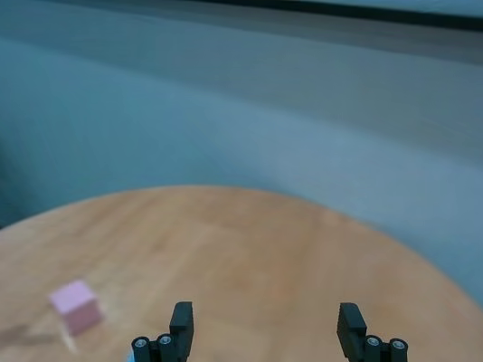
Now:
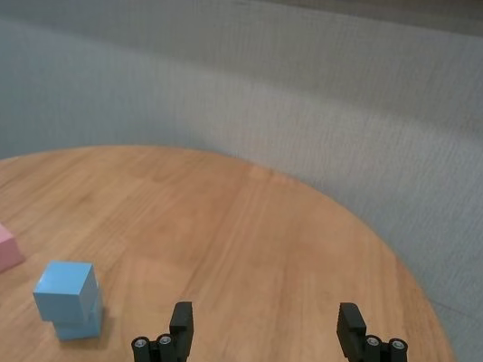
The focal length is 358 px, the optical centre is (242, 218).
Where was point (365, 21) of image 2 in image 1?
[463, 63]
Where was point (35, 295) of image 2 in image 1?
out of view
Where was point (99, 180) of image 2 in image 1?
[171, 225]
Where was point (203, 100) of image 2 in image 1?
[273, 141]
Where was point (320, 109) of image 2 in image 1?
[404, 153]
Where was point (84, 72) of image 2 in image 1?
[154, 110]
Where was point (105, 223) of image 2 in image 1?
[179, 275]
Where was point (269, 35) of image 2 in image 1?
[348, 77]
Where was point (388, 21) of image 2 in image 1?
out of view
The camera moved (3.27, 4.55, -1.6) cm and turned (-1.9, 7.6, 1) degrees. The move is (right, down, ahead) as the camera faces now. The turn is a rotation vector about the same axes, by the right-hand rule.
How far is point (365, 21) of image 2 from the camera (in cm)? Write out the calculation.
Match in image 1: (463, 63)
Lens distortion: small
Corrected for the turn = (463, 63) rotated by (1.9, -7.6, -1) degrees = (402, 57)
Shift in x = 402 - 365 = 37 px
Pixels from centre = 402 - 242 = 160 px
Depth = (focal length * move right - pixels from centre * move ahead) / shift = (358 * 3.27 - 160 * (-1.6)) / 37 = (1170.66 - (-256)) / 37 = 1426.66 / 37 = 38.6 cm
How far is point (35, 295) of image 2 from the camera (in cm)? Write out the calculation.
Match in image 1: out of view, so can't triangulate
Estimated depth ≈ 23.3 cm
